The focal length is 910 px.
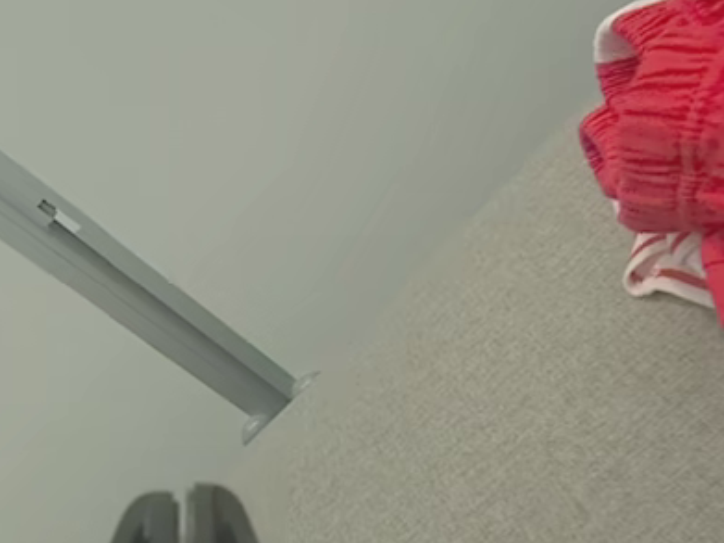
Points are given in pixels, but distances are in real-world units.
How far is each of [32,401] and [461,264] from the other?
485 millimetres

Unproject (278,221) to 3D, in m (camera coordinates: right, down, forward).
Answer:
(-0.069, -0.040, 0.745)

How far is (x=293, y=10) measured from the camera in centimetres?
68.9

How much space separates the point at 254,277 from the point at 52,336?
0.182 meters

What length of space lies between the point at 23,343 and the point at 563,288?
1.775 ft

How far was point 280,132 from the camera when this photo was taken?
0.719 meters

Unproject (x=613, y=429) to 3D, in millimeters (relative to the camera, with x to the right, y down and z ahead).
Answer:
(71, 46, 279)

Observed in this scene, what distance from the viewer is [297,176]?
733mm

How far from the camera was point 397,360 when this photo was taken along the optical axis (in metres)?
0.415

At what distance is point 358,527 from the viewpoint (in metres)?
0.334

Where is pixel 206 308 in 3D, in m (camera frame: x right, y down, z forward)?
(-0.131, 0.028, 0.761)

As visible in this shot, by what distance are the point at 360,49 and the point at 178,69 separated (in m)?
0.132

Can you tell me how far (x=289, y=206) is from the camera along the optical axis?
2.433 feet

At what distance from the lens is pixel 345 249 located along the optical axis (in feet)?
2.505

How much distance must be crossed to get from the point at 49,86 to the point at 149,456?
0.338m

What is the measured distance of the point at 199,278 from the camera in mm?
751

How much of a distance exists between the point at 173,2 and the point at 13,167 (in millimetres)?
171

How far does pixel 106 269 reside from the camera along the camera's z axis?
0.746 metres
